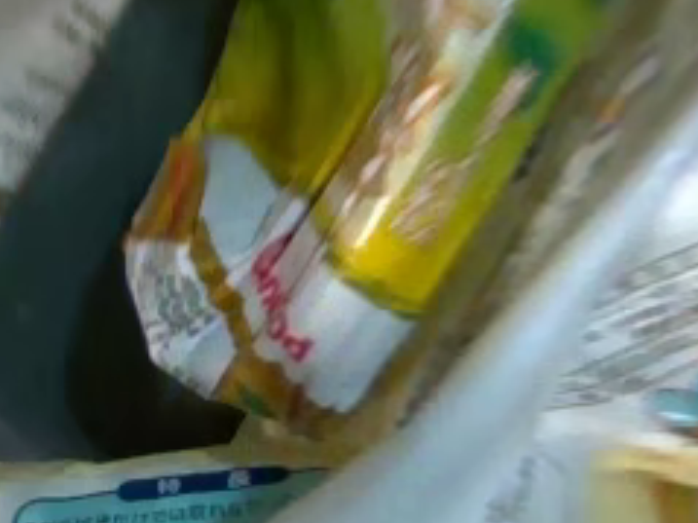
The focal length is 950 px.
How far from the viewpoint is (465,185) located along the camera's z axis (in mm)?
124

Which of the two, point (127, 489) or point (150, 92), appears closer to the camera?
point (127, 489)

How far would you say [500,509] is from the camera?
0.138m

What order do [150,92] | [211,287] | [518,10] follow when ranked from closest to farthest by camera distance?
[518,10], [211,287], [150,92]

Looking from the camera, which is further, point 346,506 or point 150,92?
point 150,92

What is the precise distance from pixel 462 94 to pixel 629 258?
3.6cm

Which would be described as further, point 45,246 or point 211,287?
point 45,246

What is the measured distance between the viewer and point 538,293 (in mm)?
129

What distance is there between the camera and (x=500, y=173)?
125 mm

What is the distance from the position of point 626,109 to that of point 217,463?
0.266ft

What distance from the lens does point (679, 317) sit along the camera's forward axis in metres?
0.139

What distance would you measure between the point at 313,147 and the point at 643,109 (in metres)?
0.045

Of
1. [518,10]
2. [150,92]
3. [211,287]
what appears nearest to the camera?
[518,10]

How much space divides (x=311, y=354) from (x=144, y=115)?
0.063 m

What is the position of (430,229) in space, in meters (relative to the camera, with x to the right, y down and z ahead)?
(0.010, -0.004, 0.125)

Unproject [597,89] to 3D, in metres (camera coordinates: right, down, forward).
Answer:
(0.034, -0.024, 0.134)

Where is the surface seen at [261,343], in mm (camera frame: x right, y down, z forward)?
(-13, 12, 136)

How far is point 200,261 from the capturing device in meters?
0.142

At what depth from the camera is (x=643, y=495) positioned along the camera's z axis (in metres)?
0.159

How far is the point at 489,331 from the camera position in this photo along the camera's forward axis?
0.128m

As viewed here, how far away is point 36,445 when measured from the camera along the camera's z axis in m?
0.183
